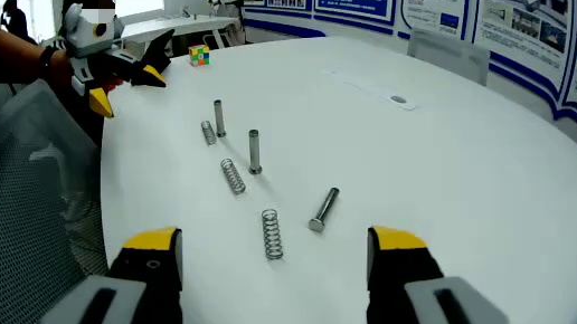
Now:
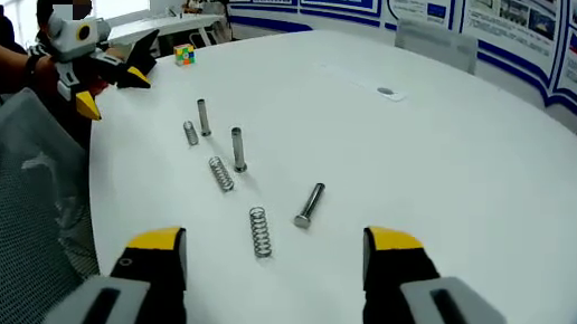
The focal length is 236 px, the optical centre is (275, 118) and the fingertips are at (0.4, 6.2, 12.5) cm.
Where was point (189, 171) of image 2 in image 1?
[201, 171]
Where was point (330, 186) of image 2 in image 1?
[344, 191]
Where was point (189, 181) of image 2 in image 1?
[200, 181]
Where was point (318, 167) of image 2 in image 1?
[331, 171]
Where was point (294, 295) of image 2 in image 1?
[303, 298]
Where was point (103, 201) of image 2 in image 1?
[112, 198]
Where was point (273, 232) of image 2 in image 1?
[284, 235]
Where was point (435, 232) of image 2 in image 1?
[441, 236]
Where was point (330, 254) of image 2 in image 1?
[341, 257]
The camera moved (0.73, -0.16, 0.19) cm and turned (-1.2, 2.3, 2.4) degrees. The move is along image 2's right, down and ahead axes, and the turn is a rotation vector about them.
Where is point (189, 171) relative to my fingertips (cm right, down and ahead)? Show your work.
In image 1: (201, 171)
Lens distortion: small
Without the rotation = (201, 171) rotated by (1.2, -2.3, -2.4) degrees = (193, 170)
Disparity in x = 193 - 189 = 4 px, too small to triangulate
Estimated depth ~ 28.4 cm
Right of the camera ~ -11.1 cm
Down from the camera ~ 6.8 cm
From the fingertips = (right, down, depth) - fingertips = (-11.1, 6.8, 28.4) - (0.4, 6.2, 12.5) = (-11.5, 0.6, 15.9) cm
Would closing now pinch that exact spot? no
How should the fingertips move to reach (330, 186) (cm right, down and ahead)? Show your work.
In image 1: (344, 191)
Lens distortion: small
Without the rotation = (344, 191) rotated by (1.2, -2.3, -2.4) degrees = (336, 182)
Disparity in x = 336 - 330 = 6 px, too small to triangulate
Estimated depth ~ 26.3 cm
Right of the camera ~ 6.4 cm
Down from the camera ~ 8.0 cm
From the fingertips = (right, down, depth) - fingertips = (6.4, 8.0, 26.3) - (0.4, 6.2, 12.5) = (6.0, 1.8, 13.8) cm
Would closing now pinch that exact spot? no
